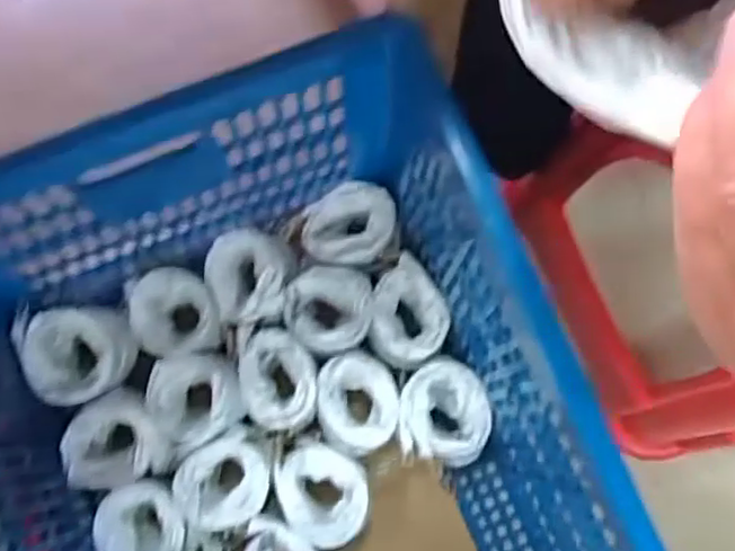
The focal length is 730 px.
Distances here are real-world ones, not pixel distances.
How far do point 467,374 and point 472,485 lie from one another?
6.94 inches

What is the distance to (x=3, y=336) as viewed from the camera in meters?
0.760

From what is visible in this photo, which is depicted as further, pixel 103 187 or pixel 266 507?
pixel 266 507

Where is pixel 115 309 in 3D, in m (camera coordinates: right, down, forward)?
(-0.298, 0.040, 0.862)

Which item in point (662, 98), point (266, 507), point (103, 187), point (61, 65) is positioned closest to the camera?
point (662, 98)

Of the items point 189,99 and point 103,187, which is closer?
point 189,99

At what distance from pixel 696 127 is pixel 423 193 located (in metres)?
0.559

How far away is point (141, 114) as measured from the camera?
1.795 feet

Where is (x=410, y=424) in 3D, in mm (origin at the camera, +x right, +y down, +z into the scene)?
(48, 163, 797)

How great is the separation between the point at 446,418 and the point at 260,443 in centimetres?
21.5

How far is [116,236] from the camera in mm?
726

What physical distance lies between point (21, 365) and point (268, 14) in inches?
24.13

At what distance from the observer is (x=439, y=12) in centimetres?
54.6

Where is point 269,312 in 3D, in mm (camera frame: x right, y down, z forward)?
(-111, 42, 831)

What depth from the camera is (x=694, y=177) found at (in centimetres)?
14.4

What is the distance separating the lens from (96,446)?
810 mm

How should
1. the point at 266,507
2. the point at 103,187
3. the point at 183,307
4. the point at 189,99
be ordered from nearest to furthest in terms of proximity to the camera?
the point at 189,99 → the point at 103,187 → the point at 266,507 → the point at 183,307

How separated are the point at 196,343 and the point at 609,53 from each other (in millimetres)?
669

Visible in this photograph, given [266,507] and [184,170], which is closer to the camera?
[184,170]

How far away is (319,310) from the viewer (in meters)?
0.902

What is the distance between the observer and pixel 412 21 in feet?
1.852

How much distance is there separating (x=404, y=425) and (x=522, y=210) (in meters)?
0.285

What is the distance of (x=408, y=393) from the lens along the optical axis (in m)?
0.805
